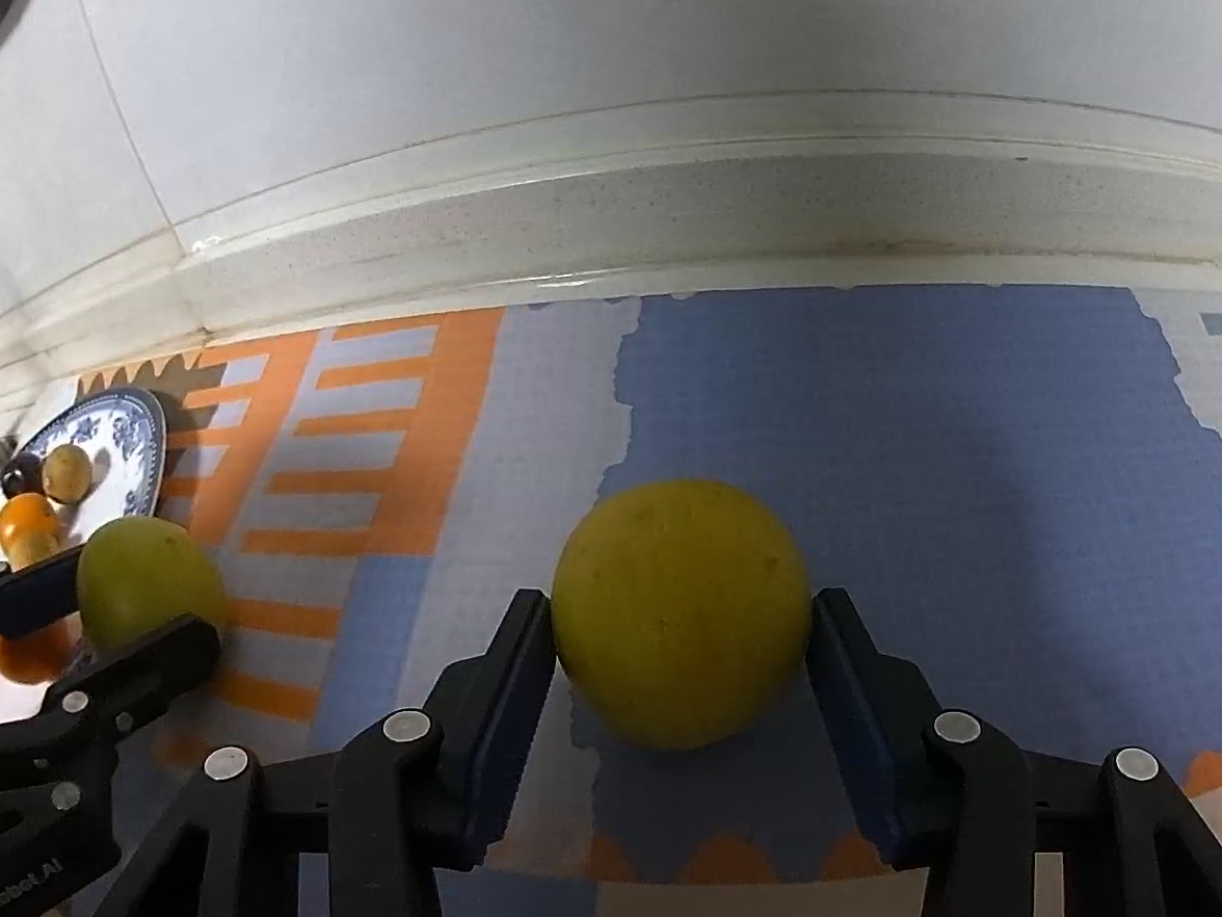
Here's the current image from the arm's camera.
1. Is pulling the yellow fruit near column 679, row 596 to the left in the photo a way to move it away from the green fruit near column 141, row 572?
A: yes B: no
B: no
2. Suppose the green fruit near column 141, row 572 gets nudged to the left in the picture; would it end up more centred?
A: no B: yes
A: no
